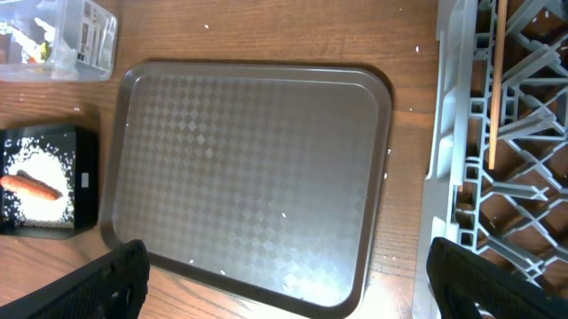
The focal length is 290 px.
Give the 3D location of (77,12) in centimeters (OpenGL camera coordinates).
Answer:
(-29.4, 21.0, -41.1)

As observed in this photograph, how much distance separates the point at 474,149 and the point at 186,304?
41.6cm

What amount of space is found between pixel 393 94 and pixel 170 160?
32.1 cm

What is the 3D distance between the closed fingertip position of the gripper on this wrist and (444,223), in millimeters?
186

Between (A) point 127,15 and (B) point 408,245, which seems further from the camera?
(A) point 127,15

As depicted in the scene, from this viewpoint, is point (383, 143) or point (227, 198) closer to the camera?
point (383, 143)

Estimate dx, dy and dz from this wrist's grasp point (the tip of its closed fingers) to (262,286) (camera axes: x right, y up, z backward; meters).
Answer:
(-0.024, -0.132, -0.277)

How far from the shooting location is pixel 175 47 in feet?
1.445

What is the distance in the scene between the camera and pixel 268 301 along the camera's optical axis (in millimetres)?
363

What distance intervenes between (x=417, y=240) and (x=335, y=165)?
12.2 centimetres

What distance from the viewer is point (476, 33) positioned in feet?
0.953

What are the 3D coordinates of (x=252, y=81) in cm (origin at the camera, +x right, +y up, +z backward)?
(-3.9, 10.5, -39.2)

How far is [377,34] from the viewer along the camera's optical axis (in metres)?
0.341

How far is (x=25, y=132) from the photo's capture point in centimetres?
53.8

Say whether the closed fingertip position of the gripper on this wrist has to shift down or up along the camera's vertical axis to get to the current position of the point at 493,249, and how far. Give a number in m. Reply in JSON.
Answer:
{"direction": "down", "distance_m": 0.054}

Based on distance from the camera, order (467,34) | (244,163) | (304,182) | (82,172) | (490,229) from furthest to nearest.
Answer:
(82,172) > (244,163) > (304,182) > (490,229) > (467,34)

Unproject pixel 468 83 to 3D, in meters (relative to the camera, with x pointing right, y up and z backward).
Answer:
(0.146, 0.058, -0.223)

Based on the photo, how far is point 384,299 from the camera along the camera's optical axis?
32.3 cm

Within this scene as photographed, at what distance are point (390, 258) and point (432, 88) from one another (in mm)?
197

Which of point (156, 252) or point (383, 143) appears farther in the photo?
point (156, 252)

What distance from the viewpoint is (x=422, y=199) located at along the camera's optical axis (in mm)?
314

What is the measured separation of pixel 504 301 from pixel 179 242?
416 mm

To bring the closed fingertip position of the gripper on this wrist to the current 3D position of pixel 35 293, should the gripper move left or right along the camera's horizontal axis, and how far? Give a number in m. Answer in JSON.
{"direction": "left", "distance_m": 0.052}

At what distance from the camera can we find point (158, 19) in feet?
1.494

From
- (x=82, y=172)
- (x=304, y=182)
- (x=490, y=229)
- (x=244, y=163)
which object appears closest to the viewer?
(x=490, y=229)

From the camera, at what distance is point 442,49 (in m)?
0.291

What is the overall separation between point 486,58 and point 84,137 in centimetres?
55.5
